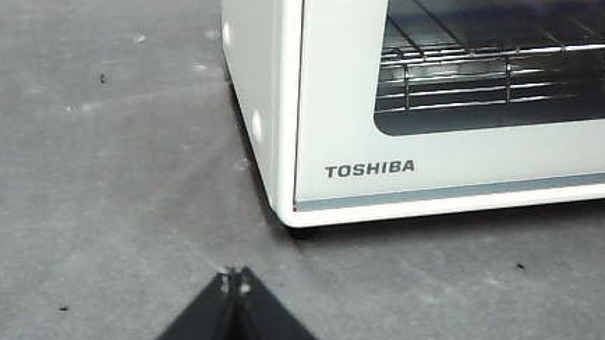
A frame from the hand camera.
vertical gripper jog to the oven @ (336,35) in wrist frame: Up: 3 centimeters.
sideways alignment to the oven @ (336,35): Right: 4 centimeters.
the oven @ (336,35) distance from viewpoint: 24 centimeters.
